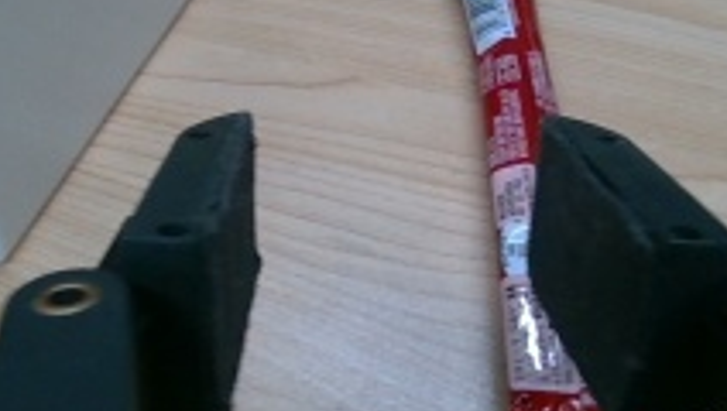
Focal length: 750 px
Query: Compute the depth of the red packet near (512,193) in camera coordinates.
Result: 179mm
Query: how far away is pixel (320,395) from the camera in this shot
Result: 161mm
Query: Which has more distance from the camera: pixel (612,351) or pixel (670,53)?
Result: pixel (670,53)
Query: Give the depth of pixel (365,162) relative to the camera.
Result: 198mm
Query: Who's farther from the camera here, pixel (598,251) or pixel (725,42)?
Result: pixel (725,42)
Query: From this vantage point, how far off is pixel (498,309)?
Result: 173mm
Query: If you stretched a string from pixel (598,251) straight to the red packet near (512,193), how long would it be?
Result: 94mm
